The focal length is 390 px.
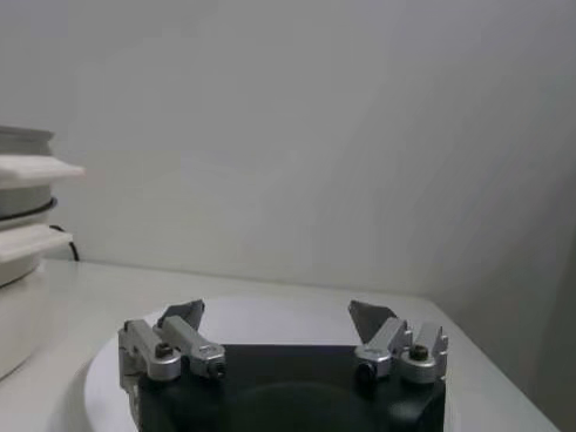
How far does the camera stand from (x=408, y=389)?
0.461 feet

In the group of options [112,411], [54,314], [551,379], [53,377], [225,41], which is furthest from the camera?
[551,379]

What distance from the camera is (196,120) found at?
614 mm

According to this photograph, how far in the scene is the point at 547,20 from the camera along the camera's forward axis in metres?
0.58

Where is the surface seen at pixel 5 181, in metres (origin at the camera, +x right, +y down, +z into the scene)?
(-0.203, -0.025, 0.260)

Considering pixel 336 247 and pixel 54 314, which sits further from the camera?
pixel 336 247

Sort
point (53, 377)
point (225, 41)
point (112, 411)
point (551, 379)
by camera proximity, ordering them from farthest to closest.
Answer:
point (551, 379) → point (225, 41) → point (53, 377) → point (112, 411)

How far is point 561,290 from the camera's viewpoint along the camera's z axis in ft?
2.17

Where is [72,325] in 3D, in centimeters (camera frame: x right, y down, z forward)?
(-25.3, 12.9, 43.0)

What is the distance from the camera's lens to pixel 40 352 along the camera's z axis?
367 millimetres

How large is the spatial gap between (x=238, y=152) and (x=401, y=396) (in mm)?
524

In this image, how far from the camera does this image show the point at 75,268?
24.13 inches

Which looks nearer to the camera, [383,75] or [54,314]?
[54,314]

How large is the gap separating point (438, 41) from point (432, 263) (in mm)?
344

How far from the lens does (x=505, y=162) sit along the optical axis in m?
0.62

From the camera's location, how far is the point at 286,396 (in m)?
0.13

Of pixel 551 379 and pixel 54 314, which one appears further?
pixel 551 379

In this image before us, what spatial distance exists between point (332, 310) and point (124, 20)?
55.0 cm

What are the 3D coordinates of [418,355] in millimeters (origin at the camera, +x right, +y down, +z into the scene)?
(50, 54, 151)

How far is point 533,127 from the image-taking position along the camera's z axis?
0.61 meters

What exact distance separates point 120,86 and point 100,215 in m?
0.22

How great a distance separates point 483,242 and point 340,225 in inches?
9.19

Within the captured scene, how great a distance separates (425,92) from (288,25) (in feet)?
0.76
